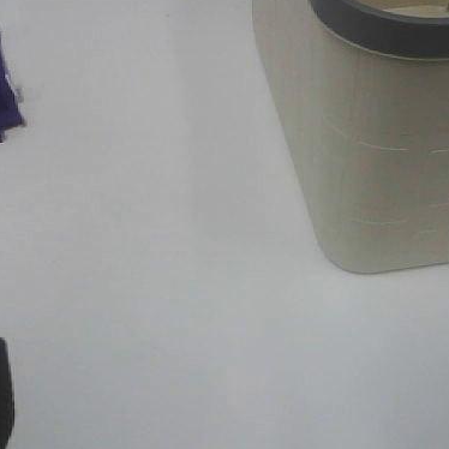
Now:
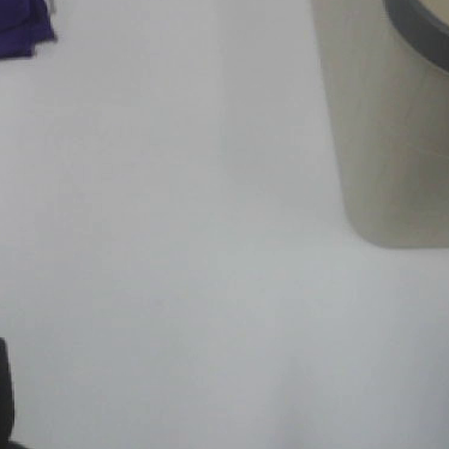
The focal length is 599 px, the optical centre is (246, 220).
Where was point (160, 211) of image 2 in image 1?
[133, 263]
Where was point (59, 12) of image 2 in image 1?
[26, 100]
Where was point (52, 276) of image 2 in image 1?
[26, 336]
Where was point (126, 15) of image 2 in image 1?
[91, 97]
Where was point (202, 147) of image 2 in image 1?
[171, 201]
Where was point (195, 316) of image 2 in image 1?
[176, 359]
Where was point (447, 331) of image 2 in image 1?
[436, 346]
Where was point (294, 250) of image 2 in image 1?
[271, 284]
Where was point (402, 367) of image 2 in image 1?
[396, 386]
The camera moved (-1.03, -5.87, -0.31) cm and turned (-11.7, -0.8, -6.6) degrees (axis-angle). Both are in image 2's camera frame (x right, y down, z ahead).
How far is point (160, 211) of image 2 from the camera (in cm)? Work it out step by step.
Match in image 1: (133, 263)
Lens distortion: small
With the camera's turn undone = (133, 263) rotated by (11.7, 0.8, 6.6) degrees = (144, 128)
Disparity in y = 128 - 211 = -83 px
Pixels from centre = 128 - 220 = -92 px
Depth = (focal length * move down - pixels from centre * move ahead) / disparity = (599 * (-5.87) - (-92) * (-0.31)) / (-83) = (-3516.13 - 28.52) / (-83) = -3544.65 / (-83) = 42.7 cm
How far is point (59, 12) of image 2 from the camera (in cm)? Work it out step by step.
Match in image 1: (26, 100)
Lens distortion: small
With the camera's turn undone = (26, 100) rotated by (11.7, 0.8, 6.6) degrees = (44, -60)
Disparity in y = -60 - 12 = -72 px
Pixels from centre = -60 - 220 = -280 px
Depth = (focal length * move down - pixels from centre * move ahead) / disparity = (599 * (-5.87) - (-280) * (-0.31)) / (-72) = (-3516.13 - 86.8) / (-72) = -3602.93 / (-72) = 50.0 cm
